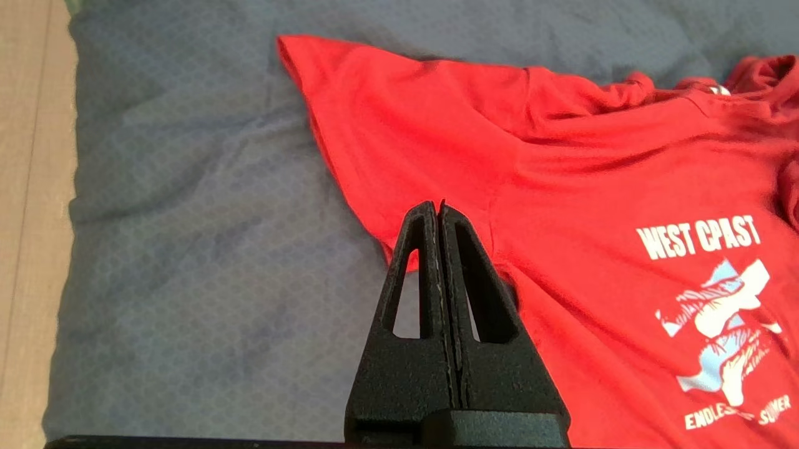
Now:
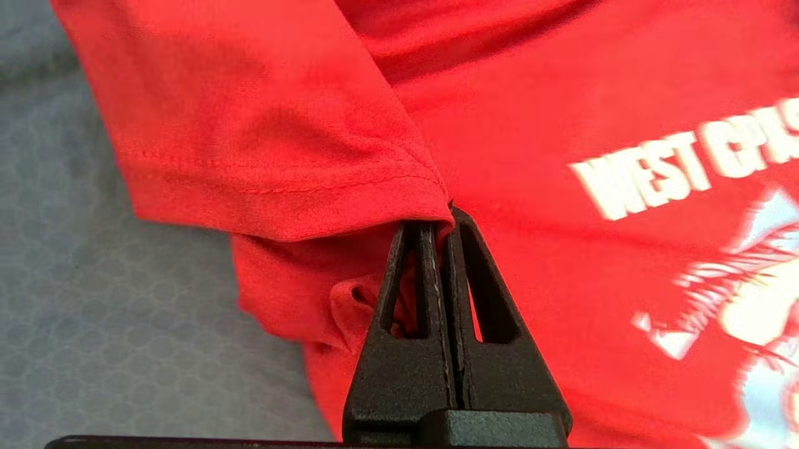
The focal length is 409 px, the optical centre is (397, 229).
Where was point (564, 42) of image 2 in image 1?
[650, 176]
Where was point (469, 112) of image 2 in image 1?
[606, 201]
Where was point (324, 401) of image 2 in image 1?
[534, 319]
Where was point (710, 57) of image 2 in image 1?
[713, 195]
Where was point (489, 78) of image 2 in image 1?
[617, 187]
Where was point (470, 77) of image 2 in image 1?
[609, 185]
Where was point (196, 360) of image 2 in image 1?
hidden
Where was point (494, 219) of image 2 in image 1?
[613, 252]
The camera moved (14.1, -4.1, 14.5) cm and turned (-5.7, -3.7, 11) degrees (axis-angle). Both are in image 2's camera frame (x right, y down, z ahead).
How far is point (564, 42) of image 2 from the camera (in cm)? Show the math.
Match in image 1: (650, 176)
Lens distortion: small
Without the rotation = (650, 176) rotated by (5.7, 3.7, -11) degrees = (675, 77)
Shift in x = 675 - 564 = 111 px
Pixels from centre = 675 - 397 = 278 px
Depth = (focal length × move right - pixels from centre × move ahead) / shift = (409 × 14.1 - 278 × 14.5) / 111 = (5766.9 - 4031) / 111 = 1735.9 / 111 = 15.6 cm
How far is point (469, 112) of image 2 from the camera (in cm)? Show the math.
Match in image 1: (606, 201)
Lens distortion: small
Without the rotation = (606, 201) rotated by (5.7, 3.7, -11) degrees = (630, 114)
Shift in x = 630 - 469 = 161 px
Pixels from centre = 630 - 397 = 233 px
Depth = (focal length × move right - pixels from centre × move ahead) / shift = (409 × 14.1 - 233 × 14.5) / 161 = (5766.9 - 3378.5) / 161 = 2388.4 / 161 = 14.8 cm
